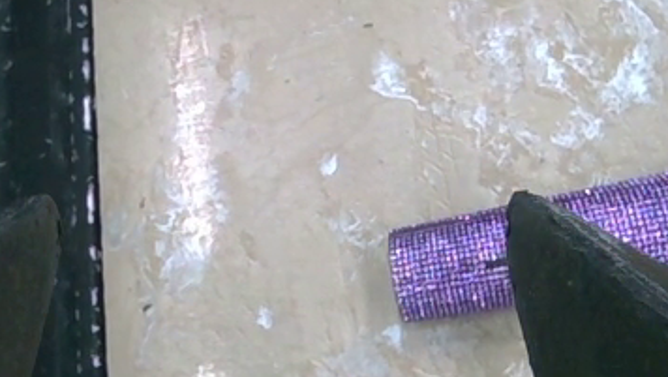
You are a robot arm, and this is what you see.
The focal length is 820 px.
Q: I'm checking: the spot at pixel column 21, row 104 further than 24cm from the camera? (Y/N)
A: Y
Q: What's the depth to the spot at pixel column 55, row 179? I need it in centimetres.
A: 37.6cm
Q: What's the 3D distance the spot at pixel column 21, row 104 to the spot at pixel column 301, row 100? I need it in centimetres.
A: 14.0cm
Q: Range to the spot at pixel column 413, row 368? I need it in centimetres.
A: 33.0cm
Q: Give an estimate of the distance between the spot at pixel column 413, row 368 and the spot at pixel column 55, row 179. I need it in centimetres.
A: 18.4cm
